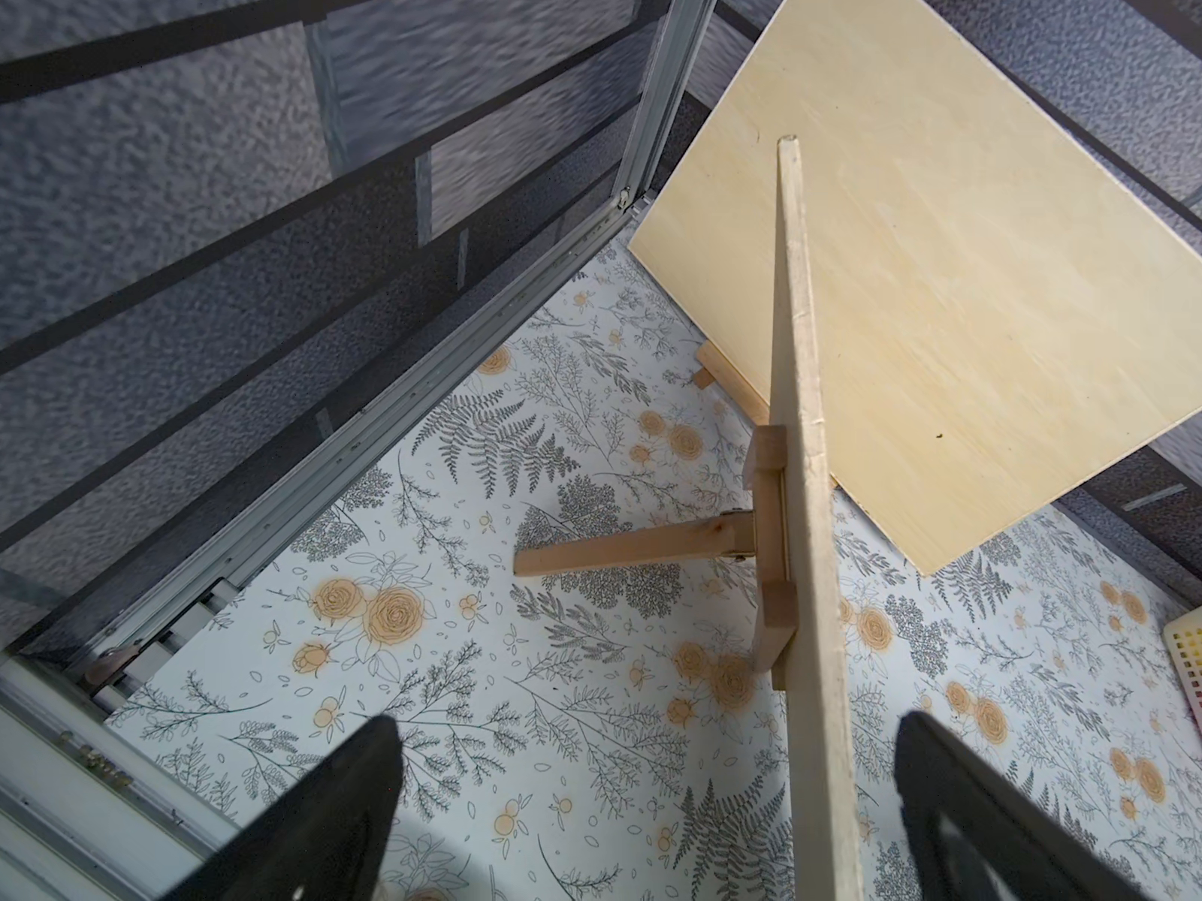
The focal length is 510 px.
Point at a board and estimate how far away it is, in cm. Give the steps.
Location: (1028, 329)
Edges: (720, 100), (1112, 462)
Size in the image = √((1112 − 720)² + (462 − 100)²) = 534 px
Physical size ≈ 43.9 cm
Depth = focal length × physical size ÷ size in the image = 510 × 43.9 ÷ 534 = 41.9 cm
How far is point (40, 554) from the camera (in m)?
0.28
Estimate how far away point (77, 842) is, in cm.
28.3
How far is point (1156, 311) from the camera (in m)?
0.37
